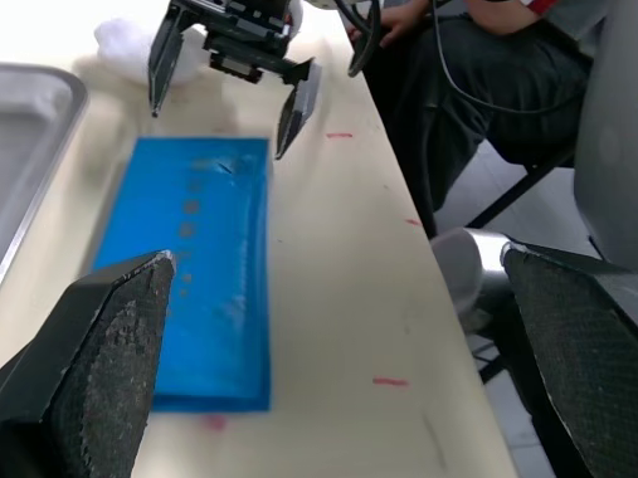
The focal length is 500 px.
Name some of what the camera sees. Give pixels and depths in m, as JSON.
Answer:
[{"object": "person", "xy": [481, 63], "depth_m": 0.870}]

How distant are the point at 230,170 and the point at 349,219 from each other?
0.255 ft

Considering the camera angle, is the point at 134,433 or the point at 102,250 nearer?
the point at 134,433

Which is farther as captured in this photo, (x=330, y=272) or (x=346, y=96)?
(x=346, y=96)

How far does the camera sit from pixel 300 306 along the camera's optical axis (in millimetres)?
256

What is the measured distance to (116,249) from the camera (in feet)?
0.80

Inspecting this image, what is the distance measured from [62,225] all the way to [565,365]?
264 millimetres

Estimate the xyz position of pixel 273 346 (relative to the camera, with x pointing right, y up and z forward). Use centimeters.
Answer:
(-2.2, -5.1, 23.9)

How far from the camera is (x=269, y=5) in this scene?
0.950 ft

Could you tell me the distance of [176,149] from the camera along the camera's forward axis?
0.29 meters

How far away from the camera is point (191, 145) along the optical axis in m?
0.30

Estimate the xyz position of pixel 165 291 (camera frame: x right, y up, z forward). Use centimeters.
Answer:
(-3.0, -1.0, 9.6)

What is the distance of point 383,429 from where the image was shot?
8.64 inches

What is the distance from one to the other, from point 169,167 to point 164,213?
0.04 m

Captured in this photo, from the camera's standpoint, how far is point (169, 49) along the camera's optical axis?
0.29 meters

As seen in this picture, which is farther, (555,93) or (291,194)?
(555,93)

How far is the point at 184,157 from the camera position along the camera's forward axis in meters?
0.29
